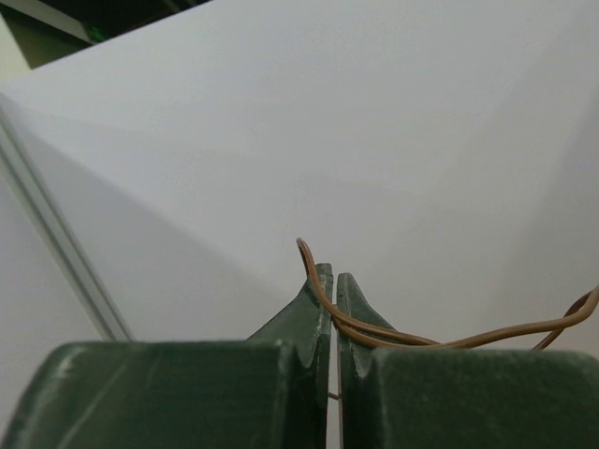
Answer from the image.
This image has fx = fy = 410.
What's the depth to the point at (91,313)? Around 27.1 inches
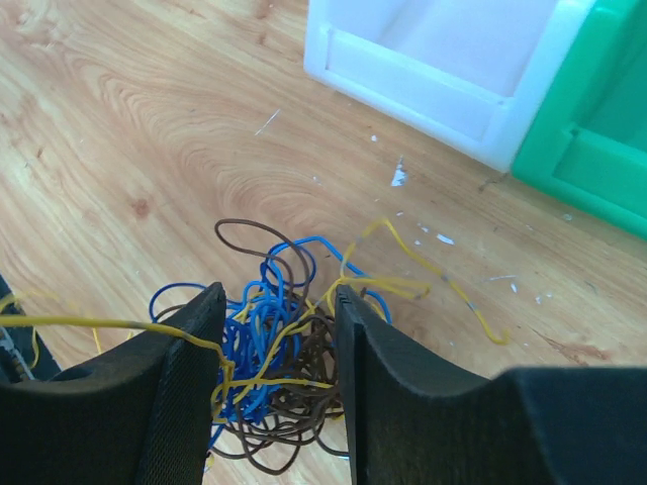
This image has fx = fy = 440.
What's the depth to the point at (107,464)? Around 2.4 inches
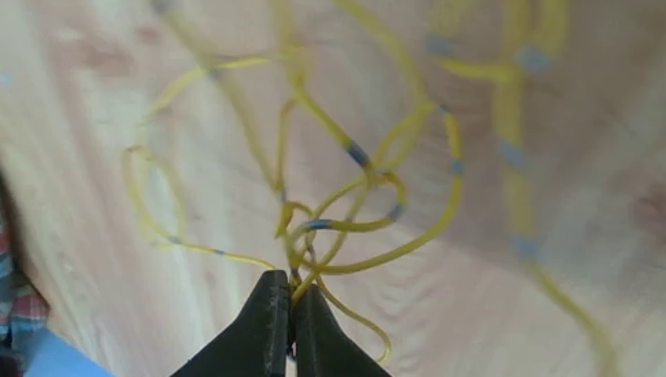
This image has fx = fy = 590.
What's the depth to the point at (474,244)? Around 6.1 inches
